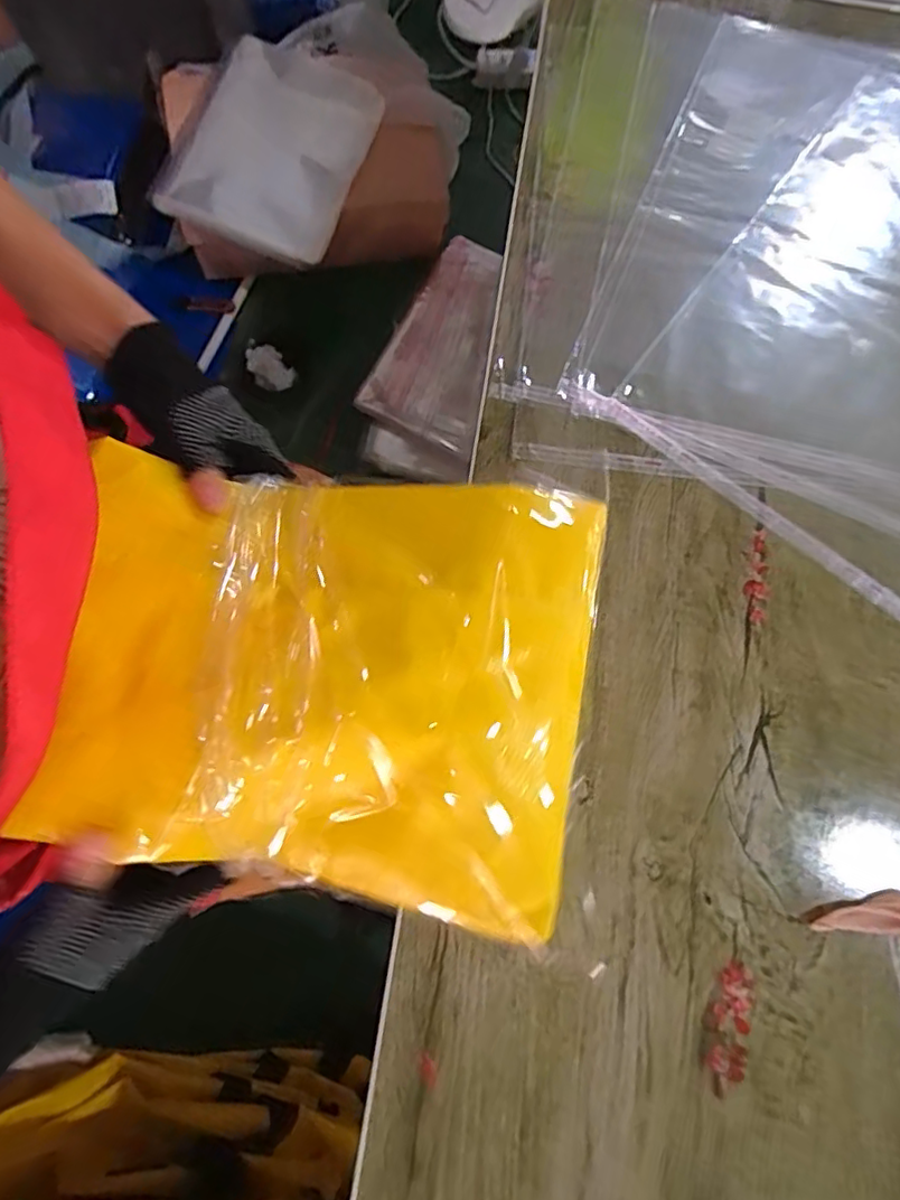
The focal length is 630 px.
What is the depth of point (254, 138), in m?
0.88
